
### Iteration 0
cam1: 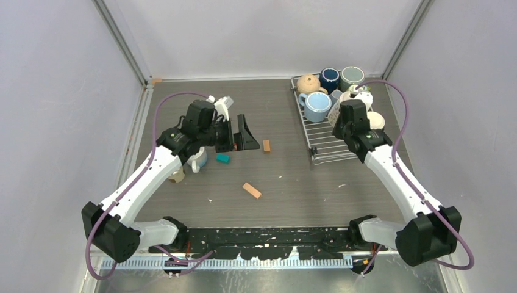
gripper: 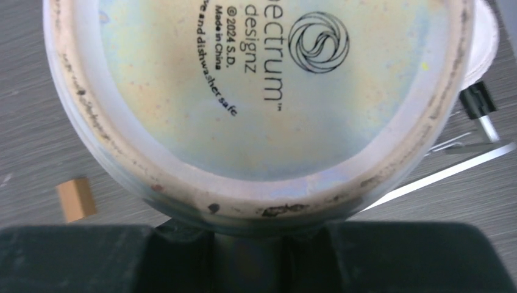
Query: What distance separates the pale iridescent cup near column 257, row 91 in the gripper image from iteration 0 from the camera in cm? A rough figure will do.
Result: 7

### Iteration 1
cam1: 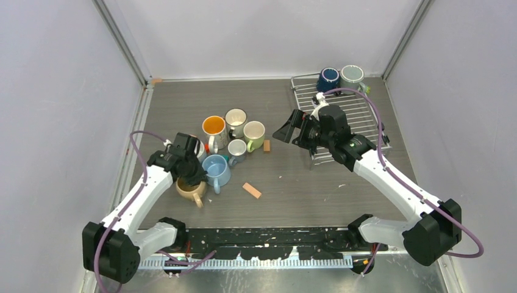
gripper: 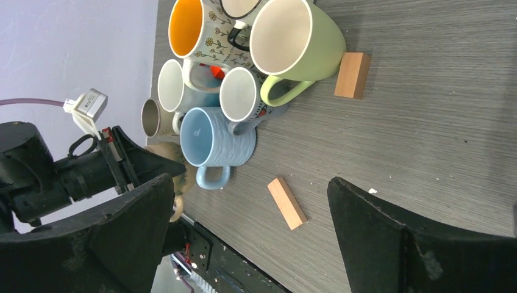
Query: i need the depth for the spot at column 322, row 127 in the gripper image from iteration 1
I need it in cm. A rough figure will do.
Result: 35
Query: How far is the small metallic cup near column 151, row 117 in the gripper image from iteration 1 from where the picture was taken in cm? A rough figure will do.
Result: 53
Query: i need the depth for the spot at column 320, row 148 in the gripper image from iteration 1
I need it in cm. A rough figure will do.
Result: 35
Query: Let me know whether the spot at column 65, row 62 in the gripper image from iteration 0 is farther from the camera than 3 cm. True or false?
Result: true
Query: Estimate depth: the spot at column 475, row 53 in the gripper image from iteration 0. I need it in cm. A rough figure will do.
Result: 18
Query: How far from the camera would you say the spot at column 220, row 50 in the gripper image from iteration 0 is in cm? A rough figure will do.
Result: 7
